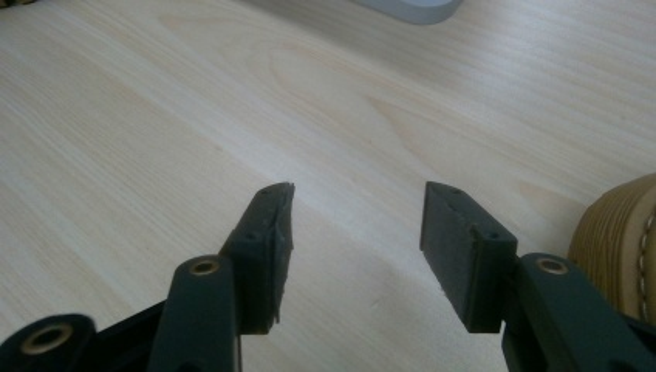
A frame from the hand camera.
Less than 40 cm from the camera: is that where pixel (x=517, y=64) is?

yes

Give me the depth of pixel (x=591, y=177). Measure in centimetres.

15.8 cm

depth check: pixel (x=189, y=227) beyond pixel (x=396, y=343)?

yes

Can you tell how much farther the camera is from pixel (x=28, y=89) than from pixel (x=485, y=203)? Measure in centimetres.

4.8 cm

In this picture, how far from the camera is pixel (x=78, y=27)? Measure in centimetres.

22.6 cm

